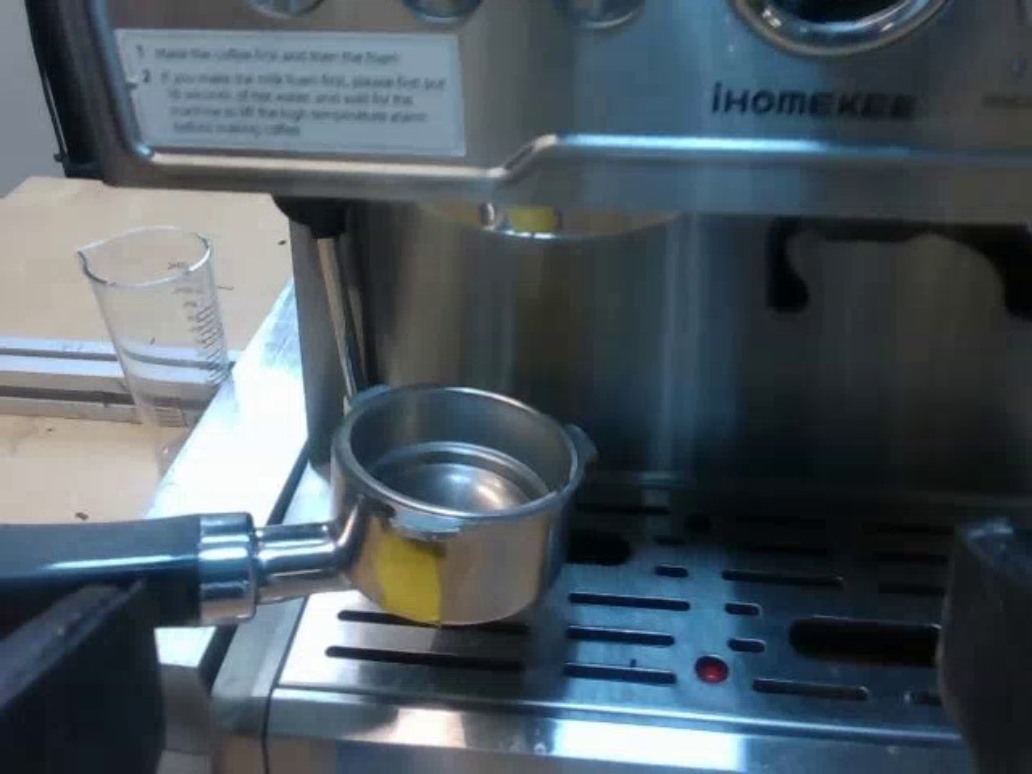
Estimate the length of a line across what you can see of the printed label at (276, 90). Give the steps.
True size ~ 7.1 cm
Edge pixels: (118, 84), (463, 98)
Size in pixels = sqrt((463 - 118)**2 + (98 - 84)**2) = 345 px
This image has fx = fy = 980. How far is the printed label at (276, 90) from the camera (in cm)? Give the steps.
Depth = focal length * true size / size in pixels = 980 * 7.1 / 345 = 20.2 cm
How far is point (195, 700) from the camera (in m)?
0.339
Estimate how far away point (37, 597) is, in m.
0.221
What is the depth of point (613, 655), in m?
0.325
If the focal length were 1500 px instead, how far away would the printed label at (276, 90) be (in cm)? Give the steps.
Depth = focal length * true size / size in pixels = 1500 * 7.1 / 345 = 30.9 cm
